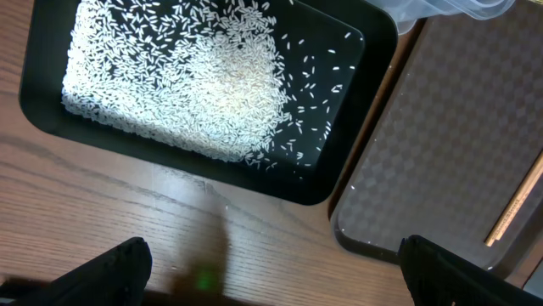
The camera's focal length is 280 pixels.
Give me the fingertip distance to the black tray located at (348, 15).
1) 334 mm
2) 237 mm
2
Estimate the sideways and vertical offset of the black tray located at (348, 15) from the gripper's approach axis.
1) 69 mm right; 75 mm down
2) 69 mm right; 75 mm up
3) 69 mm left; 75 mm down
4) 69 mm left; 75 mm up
2
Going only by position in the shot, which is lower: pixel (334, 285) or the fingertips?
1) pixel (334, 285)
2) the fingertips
1
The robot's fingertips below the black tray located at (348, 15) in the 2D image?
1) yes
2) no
1
